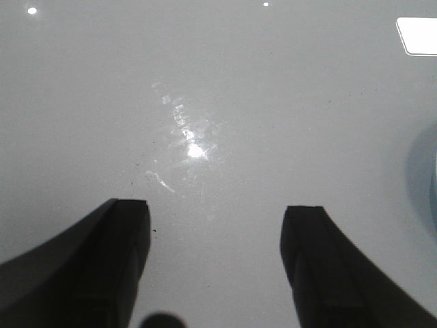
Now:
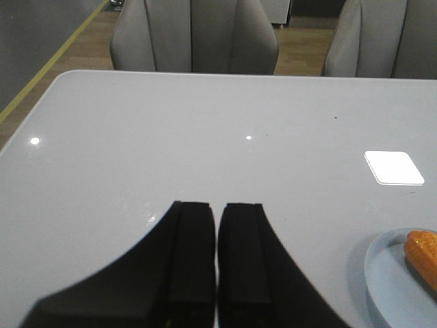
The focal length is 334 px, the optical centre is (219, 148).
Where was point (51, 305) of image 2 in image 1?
on the gripper
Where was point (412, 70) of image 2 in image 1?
out of view
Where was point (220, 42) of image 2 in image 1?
out of view
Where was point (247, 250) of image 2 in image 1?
on the gripper
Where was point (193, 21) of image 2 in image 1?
out of view
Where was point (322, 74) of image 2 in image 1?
out of view
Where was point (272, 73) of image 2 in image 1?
out of view
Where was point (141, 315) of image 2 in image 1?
on the gripper
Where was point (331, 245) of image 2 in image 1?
[387, 135]
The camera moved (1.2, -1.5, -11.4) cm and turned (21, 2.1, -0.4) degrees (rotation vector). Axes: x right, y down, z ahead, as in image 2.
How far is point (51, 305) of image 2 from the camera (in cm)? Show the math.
Match in image 1: it moves with the camera, so can't triangulate
Depth by eye ≈ 6.5 cm
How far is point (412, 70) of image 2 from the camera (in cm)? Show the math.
Match in image 1: out of view, so can't triangulate
Depth by eye ≈ 101.3 cm
